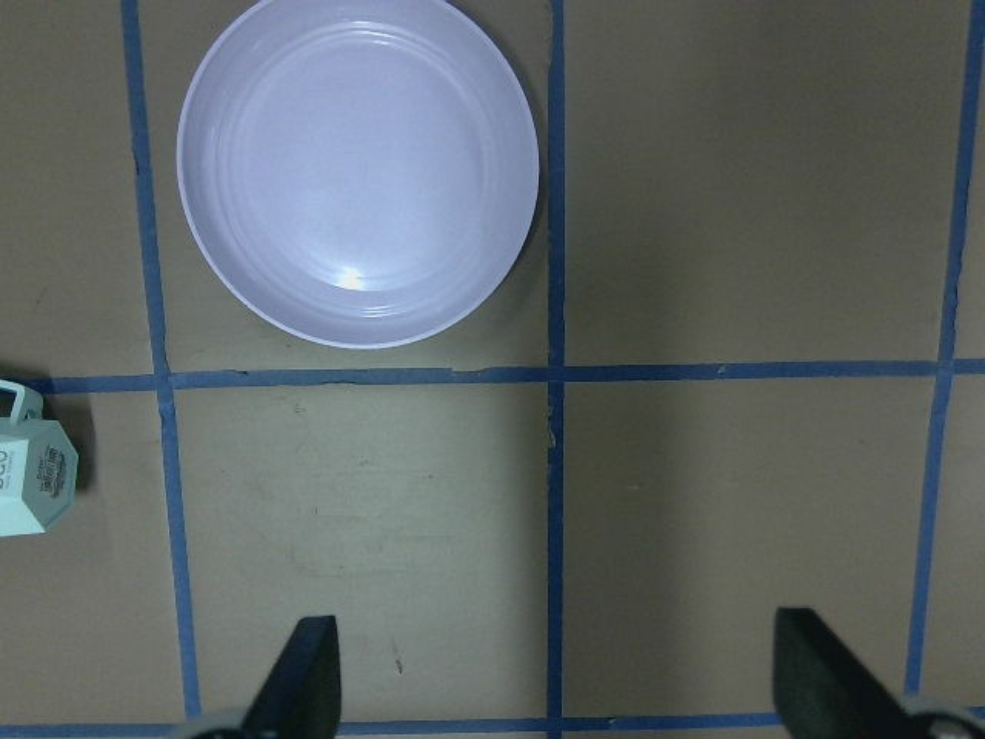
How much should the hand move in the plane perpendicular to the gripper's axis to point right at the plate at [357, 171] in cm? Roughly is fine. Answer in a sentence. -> The move is 10 centimetres to the left and 14 centimetres up.
